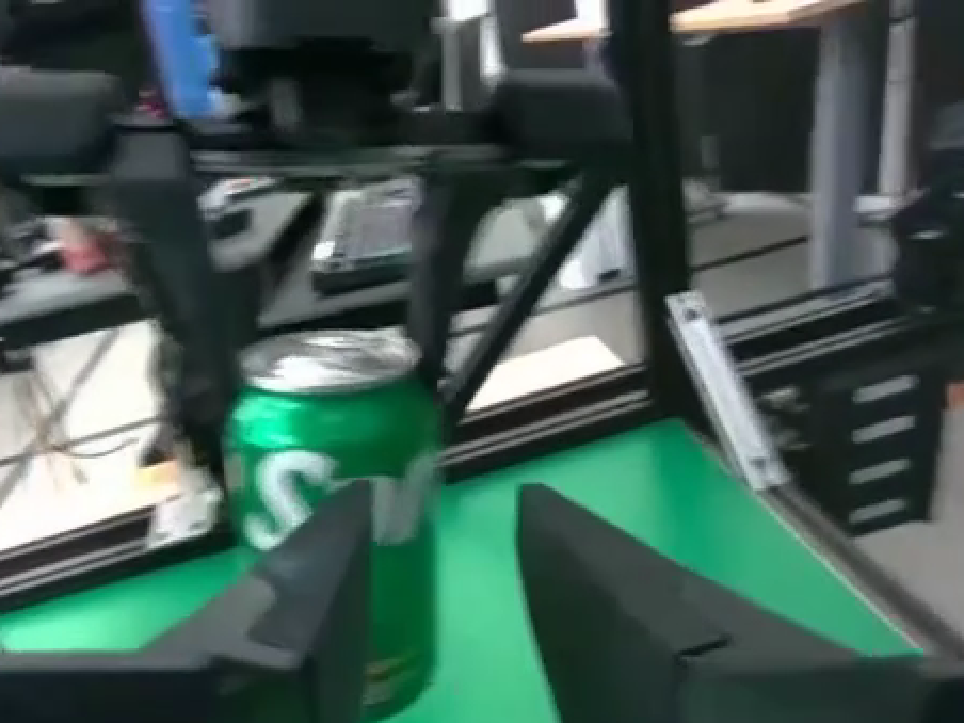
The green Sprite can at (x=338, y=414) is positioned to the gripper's left.
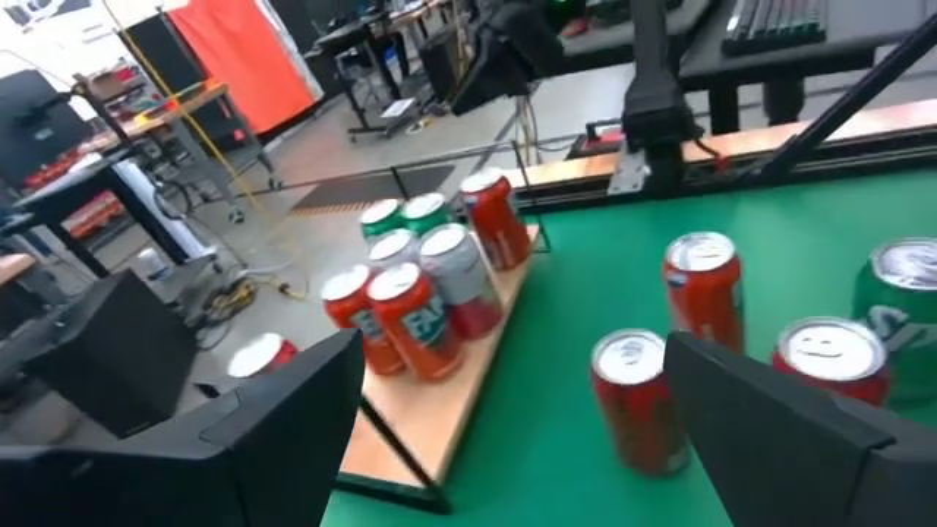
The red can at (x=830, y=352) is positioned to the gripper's right.
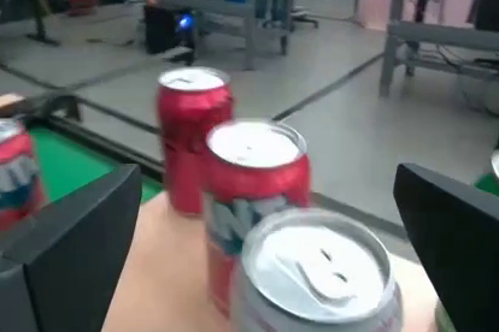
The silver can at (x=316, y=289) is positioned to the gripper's right.
